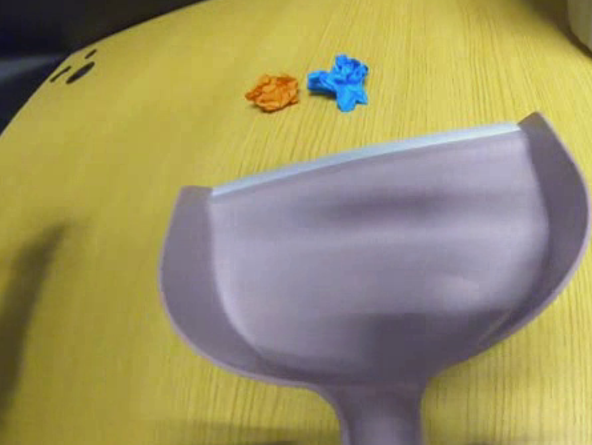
Seen from the camera, the purple dustpan at (x=383, y=255) lies at a depth of 8.1 in.
Seen from the camera, the orange scrap at (x=273, y=91) lies at a depth of 12.0 in.
Seen from the camera, the spot at pixel (x=99, y=433) lies at a depth of 8.3 in.
